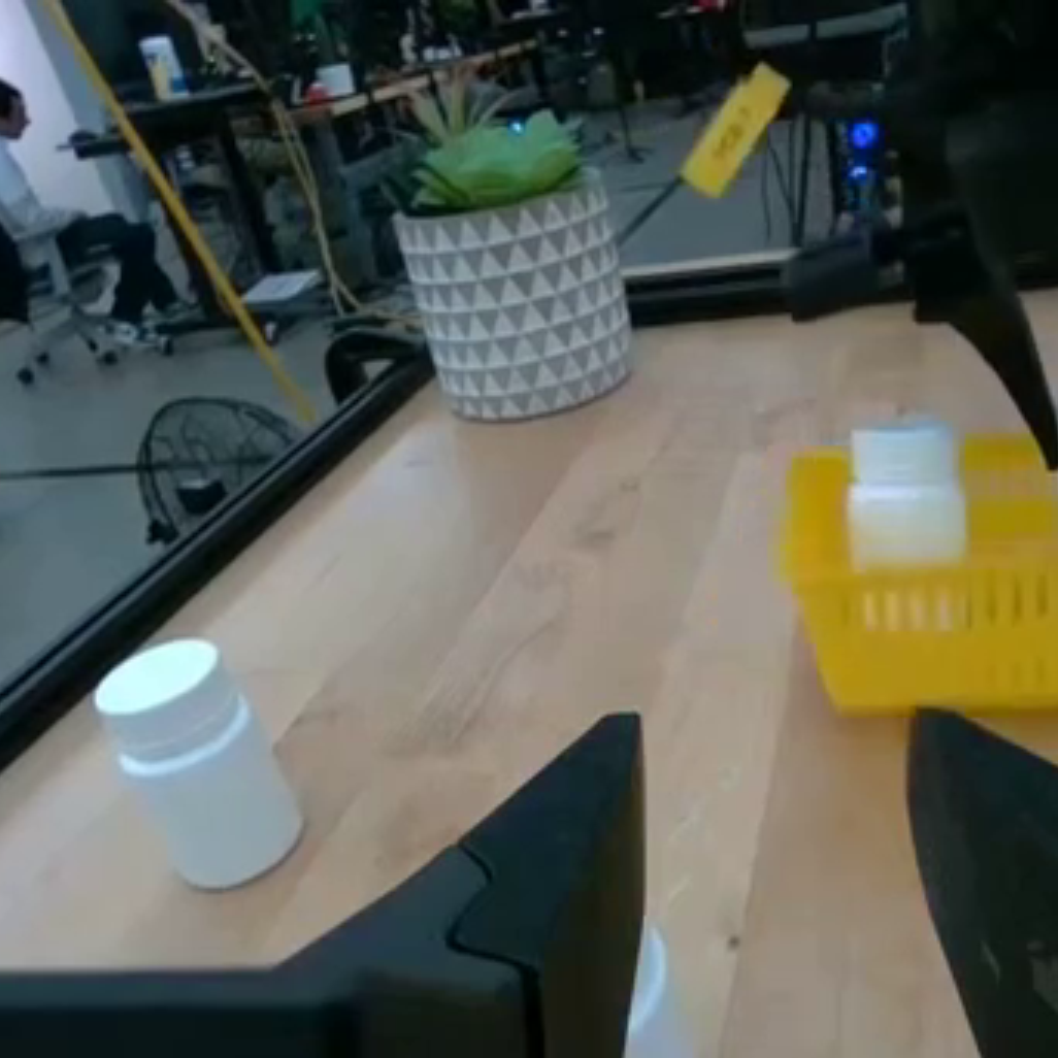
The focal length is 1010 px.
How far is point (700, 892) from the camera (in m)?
0.280
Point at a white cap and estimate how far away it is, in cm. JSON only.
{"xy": [168, 694], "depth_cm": 28.5}
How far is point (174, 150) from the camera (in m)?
4.025
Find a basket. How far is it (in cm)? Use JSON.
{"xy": [1034, 623], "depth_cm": 28.8}
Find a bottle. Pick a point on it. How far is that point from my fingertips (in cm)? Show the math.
Where the fingertips would meet: pixel (769, 742), depth ≈ 11.0 cm
Bottle: pixel (196, 759), depth ≈ 29.2 cm
Ahead = object depth - fingertip depth = 29.2 - 11.0 = 18.2 cm
Right of the fingertips ≈ -15.1 cm
Down from the fingertips ≈ 3.7 cm
Total distance = √(ahead² + right² + down²) = √(18.2² + (-15.1)² + 3.7²) = 23.9 cm
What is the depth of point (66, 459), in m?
3.265
